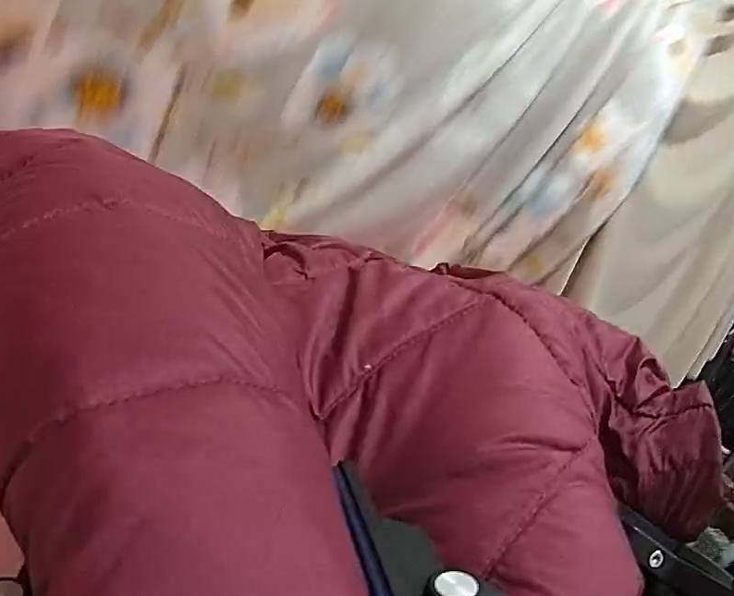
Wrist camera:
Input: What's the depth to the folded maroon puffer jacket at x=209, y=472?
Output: 7.1 cm
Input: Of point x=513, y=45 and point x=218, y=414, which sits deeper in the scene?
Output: point x=513, y=45
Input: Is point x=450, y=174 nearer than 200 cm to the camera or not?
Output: yes
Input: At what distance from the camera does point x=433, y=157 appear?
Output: 85.2 cm
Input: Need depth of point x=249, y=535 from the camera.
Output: 6.7 cm
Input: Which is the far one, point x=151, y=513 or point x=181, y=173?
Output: point x=181, y=173
